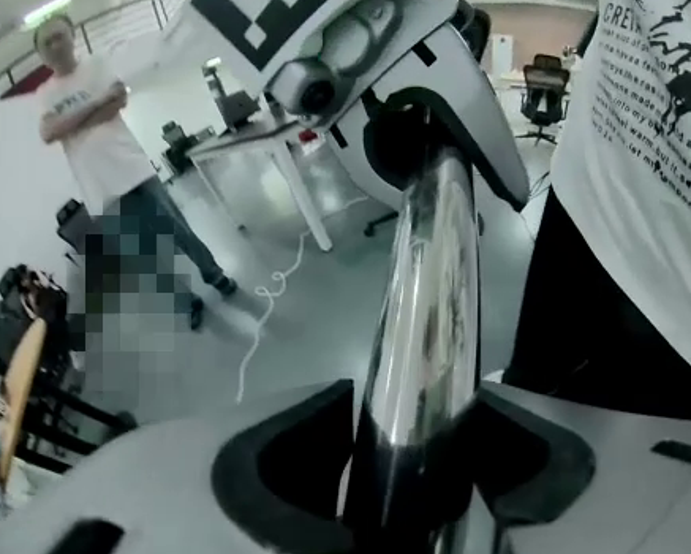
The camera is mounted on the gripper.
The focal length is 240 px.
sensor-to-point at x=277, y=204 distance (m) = 2.2
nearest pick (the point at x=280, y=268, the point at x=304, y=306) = point at x=304, y=306
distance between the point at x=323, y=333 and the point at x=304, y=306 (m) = 0.2
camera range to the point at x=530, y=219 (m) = 1.2
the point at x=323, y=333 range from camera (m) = 1.2
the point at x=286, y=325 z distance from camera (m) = 1.3
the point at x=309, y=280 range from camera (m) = 1.4
